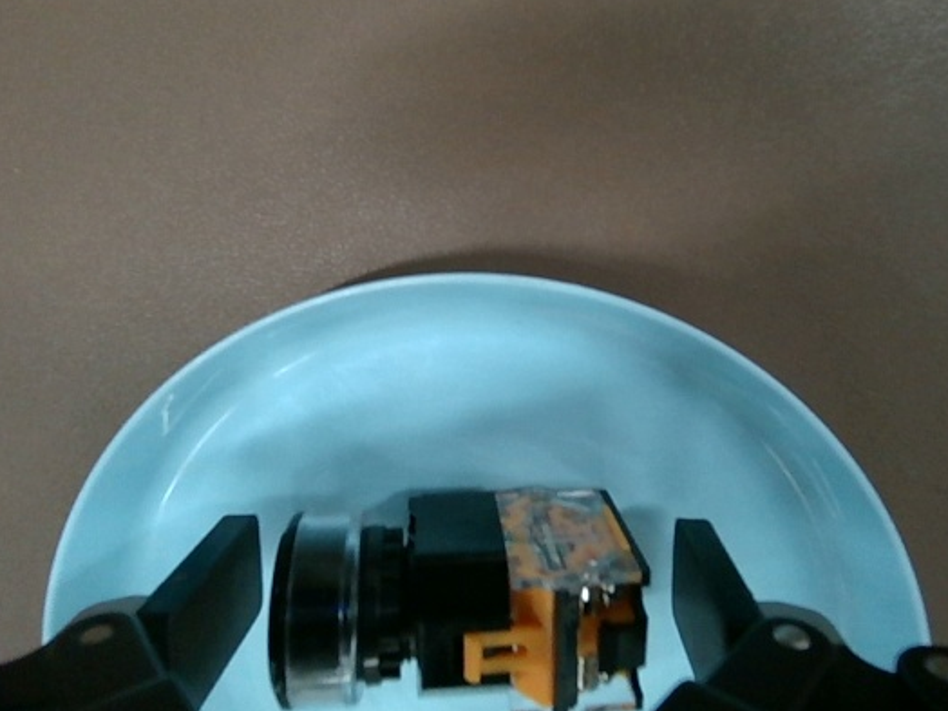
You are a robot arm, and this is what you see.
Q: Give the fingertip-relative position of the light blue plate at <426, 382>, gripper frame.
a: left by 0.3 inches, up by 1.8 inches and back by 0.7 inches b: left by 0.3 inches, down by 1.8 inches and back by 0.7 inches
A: a
